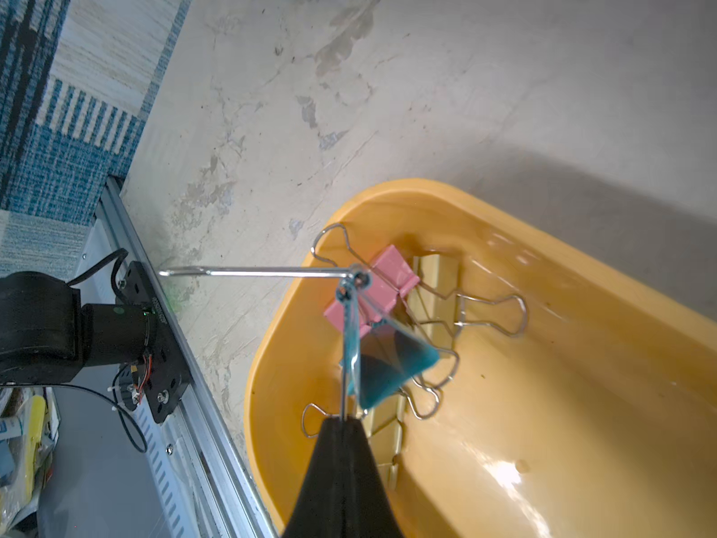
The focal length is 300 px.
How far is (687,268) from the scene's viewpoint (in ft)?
0.425

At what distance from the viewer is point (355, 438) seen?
0.083 m

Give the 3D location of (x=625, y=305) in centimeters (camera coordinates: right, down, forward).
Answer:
(7.6, 1.0, 9.1)

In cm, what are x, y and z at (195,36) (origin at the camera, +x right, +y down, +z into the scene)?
(-21.8, -28.9, 38.7)

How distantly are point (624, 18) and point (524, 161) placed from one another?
0.229ft

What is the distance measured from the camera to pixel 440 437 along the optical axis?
17.0cm

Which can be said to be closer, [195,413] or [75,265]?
[195,413]

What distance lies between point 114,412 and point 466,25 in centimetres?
54.2

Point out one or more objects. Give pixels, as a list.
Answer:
- teal binder clip [386, 368]

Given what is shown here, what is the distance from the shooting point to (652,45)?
0.142 metres

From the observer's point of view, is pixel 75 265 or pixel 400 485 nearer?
pixel 400 485

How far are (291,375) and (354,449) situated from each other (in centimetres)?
10.7

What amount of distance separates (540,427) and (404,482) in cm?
8.0

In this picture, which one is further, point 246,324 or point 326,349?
point 246,324

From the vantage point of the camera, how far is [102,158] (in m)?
0.487

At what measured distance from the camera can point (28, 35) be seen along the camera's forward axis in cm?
36.5

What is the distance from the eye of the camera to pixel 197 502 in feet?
0.894

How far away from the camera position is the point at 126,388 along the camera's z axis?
37.6 centimetres
